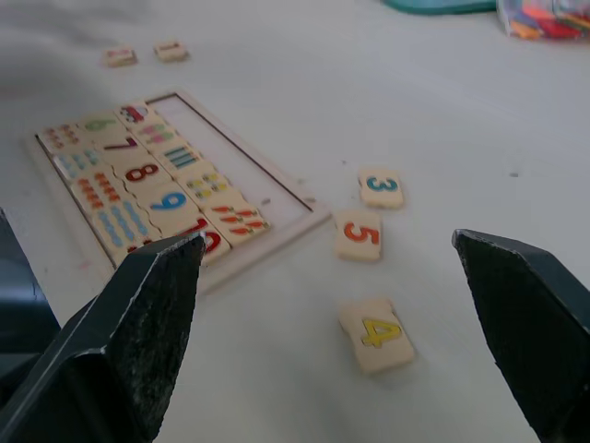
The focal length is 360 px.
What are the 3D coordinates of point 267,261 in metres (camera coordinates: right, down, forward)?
(-0.015, 0.022, 0.198)

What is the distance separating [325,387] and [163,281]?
0.11 meters

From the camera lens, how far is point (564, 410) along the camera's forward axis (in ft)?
0.20

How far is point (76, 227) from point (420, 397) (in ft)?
0.66

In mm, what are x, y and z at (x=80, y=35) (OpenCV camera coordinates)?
(-235, -204, 390)

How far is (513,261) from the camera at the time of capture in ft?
0.25

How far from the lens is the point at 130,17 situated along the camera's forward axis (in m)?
0.43

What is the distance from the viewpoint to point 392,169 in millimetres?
259

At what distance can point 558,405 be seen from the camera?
6.3 cm

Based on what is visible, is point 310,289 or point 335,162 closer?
point 310,289

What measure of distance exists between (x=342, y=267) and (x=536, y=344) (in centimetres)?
13.2

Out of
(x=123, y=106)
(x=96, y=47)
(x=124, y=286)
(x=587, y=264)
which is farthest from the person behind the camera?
(x=96, y=47)

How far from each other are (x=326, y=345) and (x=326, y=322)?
0.039ft

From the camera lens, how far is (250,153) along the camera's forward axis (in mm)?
262

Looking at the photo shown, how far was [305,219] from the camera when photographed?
22.2 centimetres

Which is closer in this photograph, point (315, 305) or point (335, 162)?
point (315, 305)

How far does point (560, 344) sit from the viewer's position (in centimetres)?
6.3

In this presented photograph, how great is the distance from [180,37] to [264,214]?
29.3 cm

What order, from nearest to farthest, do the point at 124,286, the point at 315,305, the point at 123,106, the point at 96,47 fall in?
the point at 124,286 → the point at 315,305 → the point at 123,106 → the point at 96,47

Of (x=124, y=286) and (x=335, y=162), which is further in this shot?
(x=335, y=162)

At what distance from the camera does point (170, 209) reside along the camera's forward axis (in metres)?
0.21

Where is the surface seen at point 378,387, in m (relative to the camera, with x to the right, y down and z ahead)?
(0.036, 0.071, 0.155)
